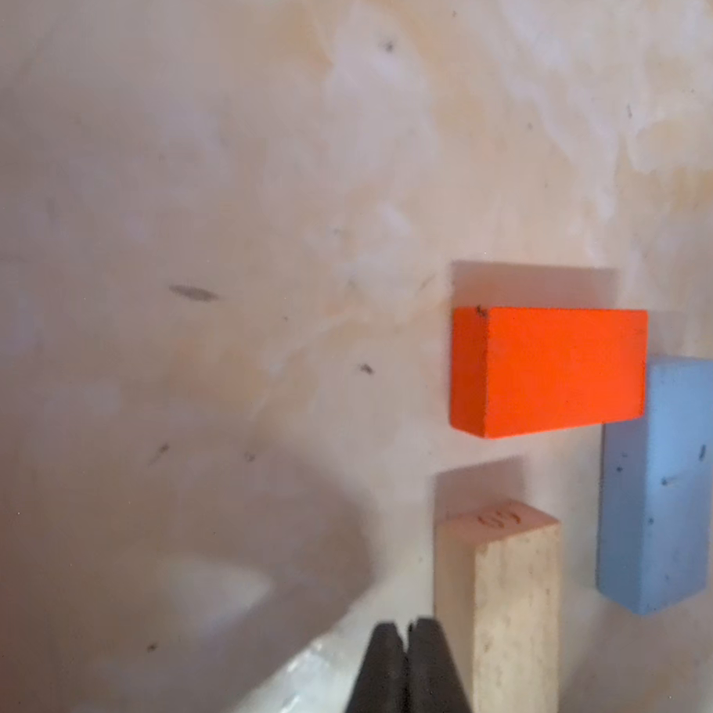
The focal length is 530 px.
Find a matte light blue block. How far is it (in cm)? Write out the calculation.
Position in the image: (663, 446)
Edge pixels: (652, 611), (663, 357)
Size in the image = √((663 − 652)² + (611 − 357)²) = 254 px
Actual size ≈ 6.0 cm
Depth = focal length × actual size / size in the image = 530 × 6.0 / 254 = 12.5 cm
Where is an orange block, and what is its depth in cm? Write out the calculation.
Position in the image: (548, 368)
Edge pixels: (547, 429), (550, 308)
Size in the image = √((550 − 547)² + (429 − 308)²) = 121 px
Actual size ≈ 2.4 cm
Depth = focal length × actual size / size in the image = 530 × 2.4 / 121 = 10.5 cm
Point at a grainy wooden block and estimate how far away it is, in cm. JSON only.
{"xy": [501, 544], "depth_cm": 10.6}
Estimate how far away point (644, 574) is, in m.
0.131
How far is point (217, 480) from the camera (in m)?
0.090
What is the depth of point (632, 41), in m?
0.136
